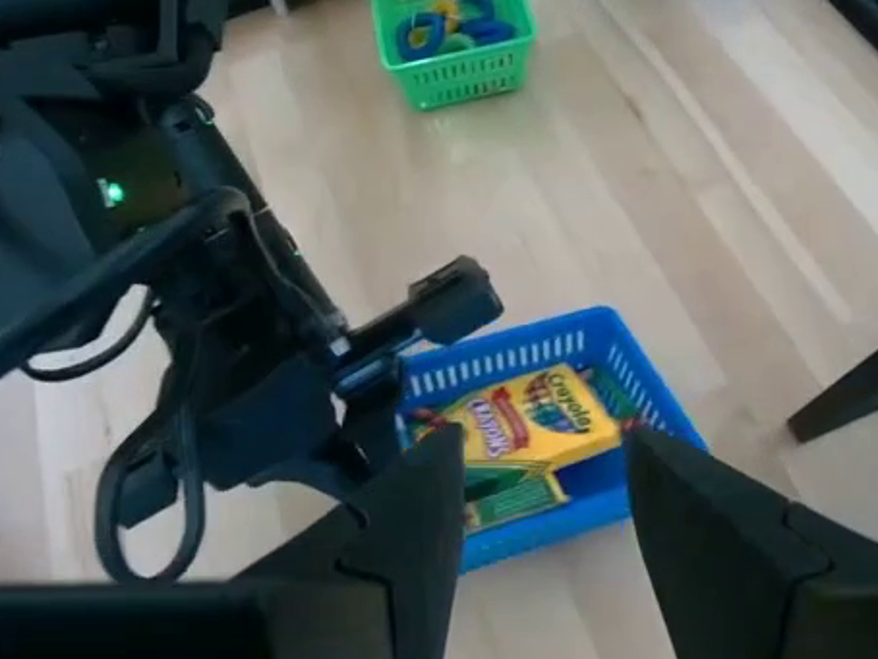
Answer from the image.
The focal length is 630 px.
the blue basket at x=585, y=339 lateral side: right
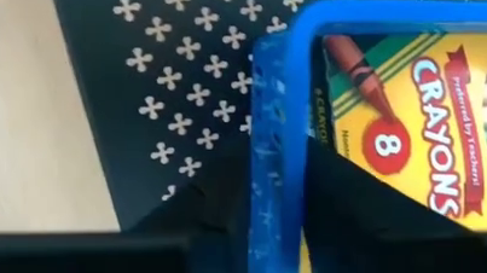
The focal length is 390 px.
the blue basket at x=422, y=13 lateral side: right
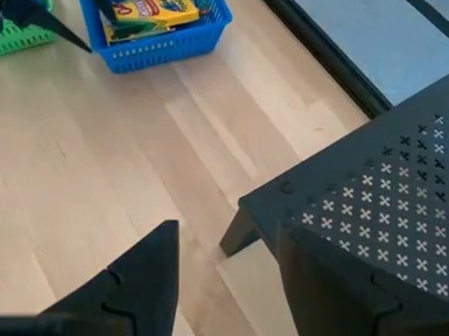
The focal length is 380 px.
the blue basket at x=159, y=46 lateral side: left
